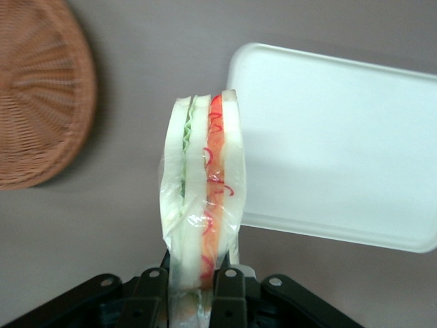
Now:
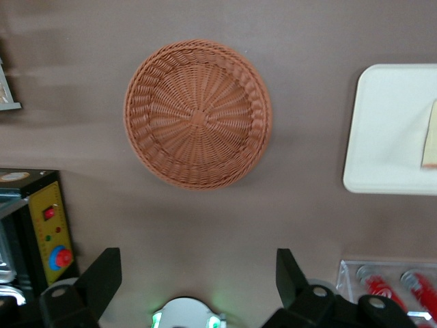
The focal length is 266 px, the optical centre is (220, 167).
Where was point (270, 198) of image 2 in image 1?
[116, 212]
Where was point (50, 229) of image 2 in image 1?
out of view
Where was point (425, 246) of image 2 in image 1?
hidden
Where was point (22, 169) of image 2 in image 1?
out of view
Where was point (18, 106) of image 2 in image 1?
out of view
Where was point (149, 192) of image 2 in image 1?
out of view
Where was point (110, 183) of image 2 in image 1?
out of view
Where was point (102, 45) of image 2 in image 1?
out of view
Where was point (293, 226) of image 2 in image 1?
[148, 255]
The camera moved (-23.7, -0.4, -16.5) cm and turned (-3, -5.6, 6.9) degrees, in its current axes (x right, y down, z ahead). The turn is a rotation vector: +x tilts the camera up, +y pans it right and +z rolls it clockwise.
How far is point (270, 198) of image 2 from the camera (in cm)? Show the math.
Same point in image 1: (116, 212)
Lens distortion: small
Corrected for the turn = (116, 212) rotated by (3, 5.6, -6.9) degrees = (151, 207)
Shift in x = 151 - 270 = -119 px
Pixels from centre = 151 - 220 = -69 px
Depth = (focal length · move right - pixels from centre · move ahead) / shift = (266 · (-23.7) - (-69) · (-16.5)) / (-119) = (-6304.2 - 1138.5) / (-119) = -7442.7 / (-119) = 62.5 cm
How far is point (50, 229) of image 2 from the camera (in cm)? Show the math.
Same point in image 1: out of view, so can't triangulate
Depth ≈ 60.7 cm
